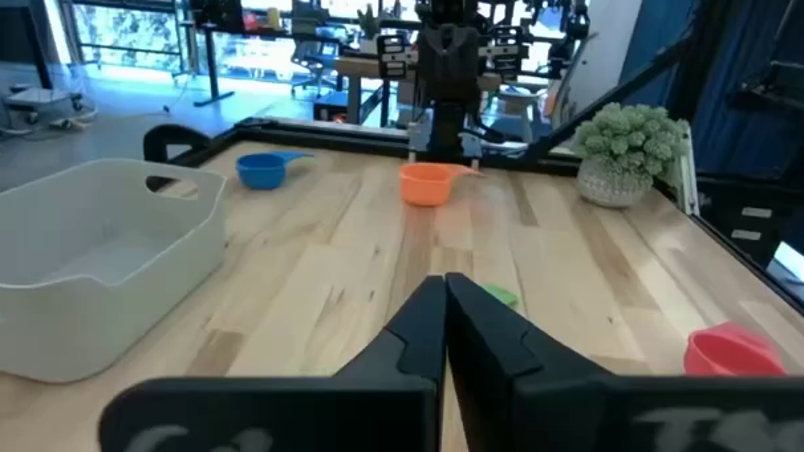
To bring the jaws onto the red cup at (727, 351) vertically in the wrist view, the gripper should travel fifteen centimetres down.
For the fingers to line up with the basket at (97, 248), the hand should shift thirty-one centimetres left.
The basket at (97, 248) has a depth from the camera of forty-one centimetres.
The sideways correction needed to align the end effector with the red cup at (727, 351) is twenty-three centimetres right.
